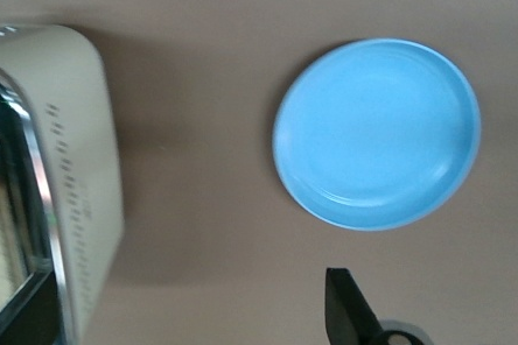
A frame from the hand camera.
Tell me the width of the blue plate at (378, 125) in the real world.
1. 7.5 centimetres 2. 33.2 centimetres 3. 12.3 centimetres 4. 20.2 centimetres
4
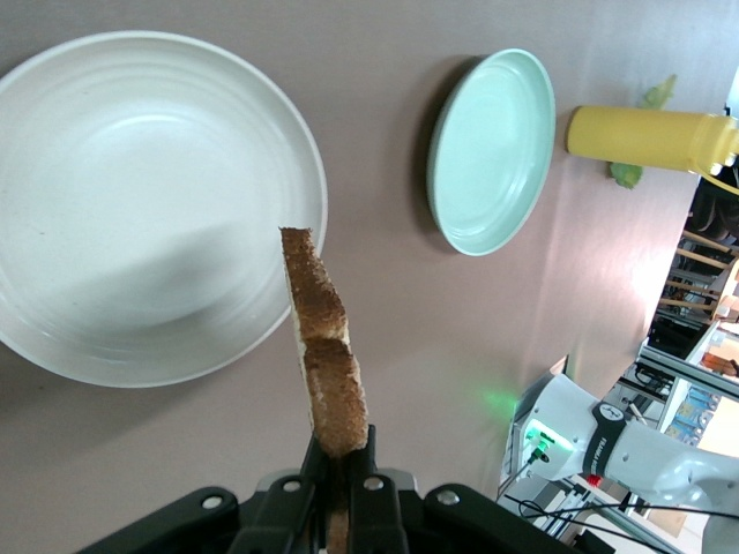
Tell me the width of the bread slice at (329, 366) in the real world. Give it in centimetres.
1.6 centimetres
